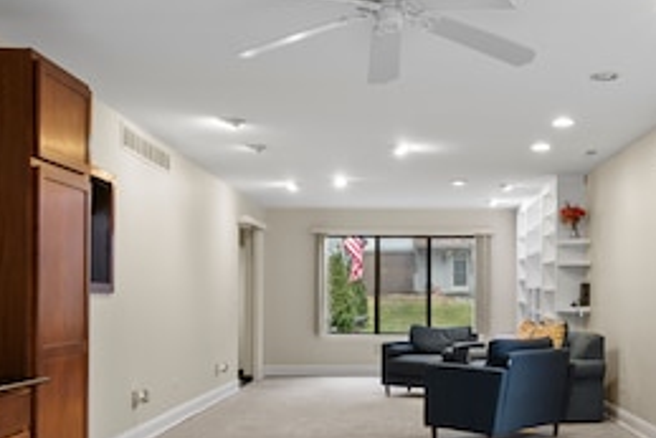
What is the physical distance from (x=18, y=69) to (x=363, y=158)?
15.1 ft

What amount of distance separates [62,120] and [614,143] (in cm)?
480

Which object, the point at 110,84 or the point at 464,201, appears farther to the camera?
the point at 464,201

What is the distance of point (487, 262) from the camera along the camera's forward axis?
1190 centimetres

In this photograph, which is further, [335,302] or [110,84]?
[335,302]

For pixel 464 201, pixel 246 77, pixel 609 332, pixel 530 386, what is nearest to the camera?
pixel 246 77

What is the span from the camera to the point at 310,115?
6193 mm

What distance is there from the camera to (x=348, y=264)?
485 inches

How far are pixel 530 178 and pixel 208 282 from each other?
3.67 m

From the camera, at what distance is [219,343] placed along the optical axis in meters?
9.39

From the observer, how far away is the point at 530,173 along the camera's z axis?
868 cm

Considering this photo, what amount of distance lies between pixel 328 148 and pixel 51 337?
13.3ft

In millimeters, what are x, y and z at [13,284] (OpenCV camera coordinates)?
(-1293, 291, 3619)

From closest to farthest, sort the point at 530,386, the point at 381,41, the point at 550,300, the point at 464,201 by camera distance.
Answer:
1. the point at 381,41
2. the point at 530,386
3. the point at 550,300
4. the point at 464,201

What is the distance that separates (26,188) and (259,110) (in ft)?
8.67

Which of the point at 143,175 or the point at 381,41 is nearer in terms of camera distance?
the point at 381,41

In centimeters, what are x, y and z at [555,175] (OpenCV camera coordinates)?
(246, -45, 869)

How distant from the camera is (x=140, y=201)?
6.77 metres

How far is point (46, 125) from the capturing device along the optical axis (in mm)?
3772

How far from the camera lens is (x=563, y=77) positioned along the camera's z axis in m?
5.03

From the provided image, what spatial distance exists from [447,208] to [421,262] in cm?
89

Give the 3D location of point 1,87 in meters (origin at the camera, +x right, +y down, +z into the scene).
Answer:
(-1.32, -0.52, 3.66)

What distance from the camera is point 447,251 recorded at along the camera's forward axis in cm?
1221
